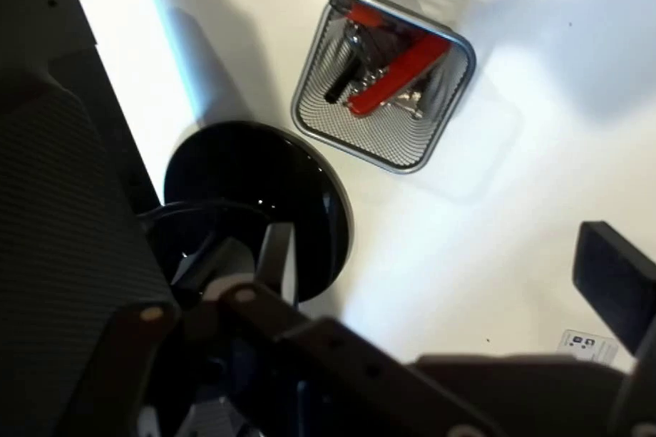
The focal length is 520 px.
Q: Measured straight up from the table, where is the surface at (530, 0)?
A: It's 0 millimetres up.
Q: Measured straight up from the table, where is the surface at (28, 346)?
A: Its height is 280 millimetres.
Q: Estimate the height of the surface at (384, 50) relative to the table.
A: It's 46 millimetres up.
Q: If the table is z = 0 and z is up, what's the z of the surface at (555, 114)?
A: Its height is 0 millimetres.
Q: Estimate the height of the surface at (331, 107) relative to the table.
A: Its height is 53 millimetres.
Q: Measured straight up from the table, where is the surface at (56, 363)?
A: It's 273 millimetres up.
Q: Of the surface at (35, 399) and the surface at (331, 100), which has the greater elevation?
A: The surface at (35, 399) is higher.
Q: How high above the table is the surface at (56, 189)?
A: Its height is 223 millimetres.
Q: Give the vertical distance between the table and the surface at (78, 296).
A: It's 243 millimetres up.
